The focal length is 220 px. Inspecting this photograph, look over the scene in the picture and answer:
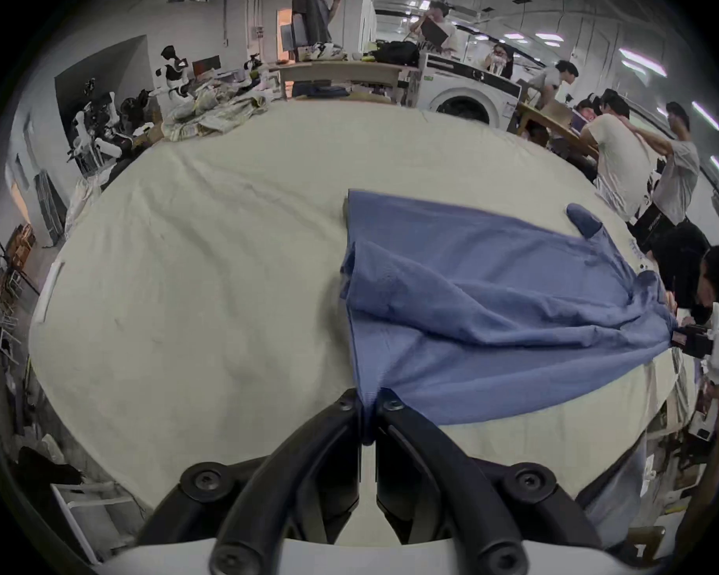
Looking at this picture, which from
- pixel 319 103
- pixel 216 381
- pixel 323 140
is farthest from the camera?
pixel 319 103

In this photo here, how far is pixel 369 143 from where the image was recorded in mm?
377

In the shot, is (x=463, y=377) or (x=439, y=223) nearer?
(x=463, y=377)

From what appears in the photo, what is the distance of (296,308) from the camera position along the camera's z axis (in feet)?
0.594

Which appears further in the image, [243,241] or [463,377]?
[243,241]

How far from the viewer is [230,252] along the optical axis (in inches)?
8.23

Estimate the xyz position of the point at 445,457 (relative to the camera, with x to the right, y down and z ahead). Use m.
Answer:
(0.028, 0.056, 0.056)

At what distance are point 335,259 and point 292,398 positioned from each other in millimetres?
128

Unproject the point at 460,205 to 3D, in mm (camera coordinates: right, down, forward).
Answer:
(130, -107, 258)

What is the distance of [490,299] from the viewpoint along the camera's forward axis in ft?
0.593

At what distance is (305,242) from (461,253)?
16.0 cm

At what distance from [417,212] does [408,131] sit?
36.5 cm

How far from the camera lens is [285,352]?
161mm

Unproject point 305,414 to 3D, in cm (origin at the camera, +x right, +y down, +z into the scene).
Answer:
(-3.9, 9.0, 13.9)

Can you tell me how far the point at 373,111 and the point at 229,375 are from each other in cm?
75.6

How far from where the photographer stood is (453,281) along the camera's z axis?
0.192 metres

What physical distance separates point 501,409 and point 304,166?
388 millimetres

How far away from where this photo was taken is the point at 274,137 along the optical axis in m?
0.385

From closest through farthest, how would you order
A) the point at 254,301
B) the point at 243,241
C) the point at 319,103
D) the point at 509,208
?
the point at 254,301
the point at 243,241
the point at 509,208
the point at 319,103

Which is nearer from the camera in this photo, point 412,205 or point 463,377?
point 463,377

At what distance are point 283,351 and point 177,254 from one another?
184 mm

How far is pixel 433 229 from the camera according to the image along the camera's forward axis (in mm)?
226

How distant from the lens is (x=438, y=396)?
0.140 m
